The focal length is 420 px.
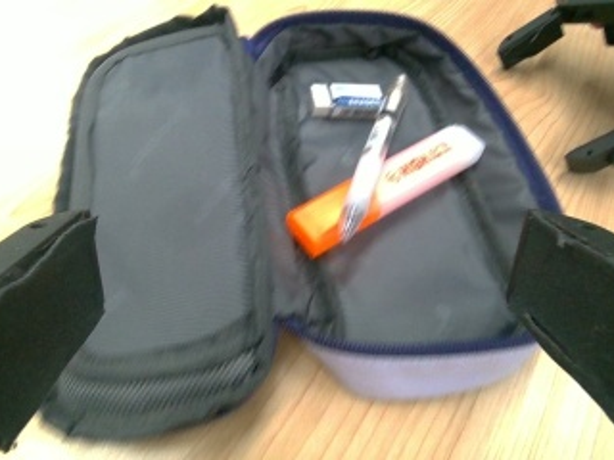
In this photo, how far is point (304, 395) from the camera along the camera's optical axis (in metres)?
0.180

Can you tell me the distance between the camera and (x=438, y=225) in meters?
0.223

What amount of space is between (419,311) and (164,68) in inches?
7.16

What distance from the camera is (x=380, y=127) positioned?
0.221 meters

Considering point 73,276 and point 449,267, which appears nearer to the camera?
point 73,276

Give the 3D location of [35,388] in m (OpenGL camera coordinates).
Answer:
(-0.046, -0.027, -0.066)

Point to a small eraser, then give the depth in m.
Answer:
[346,94], 0.247 m

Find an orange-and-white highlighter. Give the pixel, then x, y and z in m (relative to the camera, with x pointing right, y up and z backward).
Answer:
(407, 173), at (0.050, 0.028, -0.212)

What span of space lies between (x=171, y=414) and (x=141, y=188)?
10.0 cm

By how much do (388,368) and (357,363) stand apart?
0.012m

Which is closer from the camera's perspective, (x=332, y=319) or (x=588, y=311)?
(x=588, y=311)

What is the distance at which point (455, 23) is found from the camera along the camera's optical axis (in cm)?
33.8

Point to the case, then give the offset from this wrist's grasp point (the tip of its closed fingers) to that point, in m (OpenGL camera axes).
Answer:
(419, 368), offset (0.041, -0.047, -0.050)

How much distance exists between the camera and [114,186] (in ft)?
0.624

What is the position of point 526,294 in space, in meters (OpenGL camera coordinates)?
(0.045, -0.013, -0.088)

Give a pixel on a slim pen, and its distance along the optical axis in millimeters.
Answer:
(371, 163), 203 millimeters

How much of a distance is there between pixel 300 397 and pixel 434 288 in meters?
0.081

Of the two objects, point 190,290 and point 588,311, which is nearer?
point 588,311

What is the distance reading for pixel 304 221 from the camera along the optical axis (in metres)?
0.190

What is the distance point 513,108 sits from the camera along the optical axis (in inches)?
11.51

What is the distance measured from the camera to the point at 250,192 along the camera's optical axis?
0.591ft
